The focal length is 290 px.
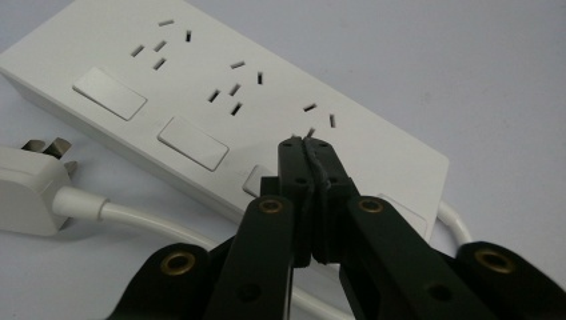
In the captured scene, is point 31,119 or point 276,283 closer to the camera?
point 276,283

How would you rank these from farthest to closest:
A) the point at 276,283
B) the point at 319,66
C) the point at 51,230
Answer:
the point at 319,66
the point at 51,230
the point at 276,283

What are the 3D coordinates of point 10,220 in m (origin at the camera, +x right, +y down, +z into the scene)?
(-0.108, 0.024, 0.113)

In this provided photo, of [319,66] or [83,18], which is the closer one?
[83,18]

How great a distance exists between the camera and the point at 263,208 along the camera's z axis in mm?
75

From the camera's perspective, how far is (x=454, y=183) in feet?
0.603

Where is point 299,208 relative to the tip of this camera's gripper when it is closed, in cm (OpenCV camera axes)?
(-0.5, 1.2, -2.7)

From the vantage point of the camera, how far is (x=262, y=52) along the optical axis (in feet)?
0.516

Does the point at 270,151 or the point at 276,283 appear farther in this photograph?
the point at 270,151

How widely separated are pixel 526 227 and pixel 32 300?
0.874 ft

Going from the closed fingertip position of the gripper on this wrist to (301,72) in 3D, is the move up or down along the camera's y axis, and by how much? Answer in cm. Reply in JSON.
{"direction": "up", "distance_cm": 5.0}

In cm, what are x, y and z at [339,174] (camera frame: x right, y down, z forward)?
(1.7, 0.4, 8.8)

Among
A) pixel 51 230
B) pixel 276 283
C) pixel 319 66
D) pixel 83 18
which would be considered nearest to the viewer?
pixel 276 283

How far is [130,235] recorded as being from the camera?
133 millimetres

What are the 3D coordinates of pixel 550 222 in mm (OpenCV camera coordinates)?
(177, 41, 190)

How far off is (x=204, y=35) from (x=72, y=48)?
0.062 m

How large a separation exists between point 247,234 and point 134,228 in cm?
9.4

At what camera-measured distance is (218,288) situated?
0.052 meters

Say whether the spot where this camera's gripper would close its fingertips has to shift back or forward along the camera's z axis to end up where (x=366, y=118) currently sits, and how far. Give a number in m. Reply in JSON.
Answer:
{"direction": "forward", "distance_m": 0.044}

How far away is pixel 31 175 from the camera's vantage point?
0.334 feet

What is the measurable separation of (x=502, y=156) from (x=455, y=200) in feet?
0.192

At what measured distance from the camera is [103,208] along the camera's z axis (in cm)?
11.5

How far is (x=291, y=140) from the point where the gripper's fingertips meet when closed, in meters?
0.020

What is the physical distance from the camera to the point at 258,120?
5.59 inches

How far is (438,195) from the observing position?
14.9 cm

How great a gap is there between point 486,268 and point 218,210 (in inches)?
4.25

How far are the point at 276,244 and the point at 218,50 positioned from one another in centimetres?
12.2
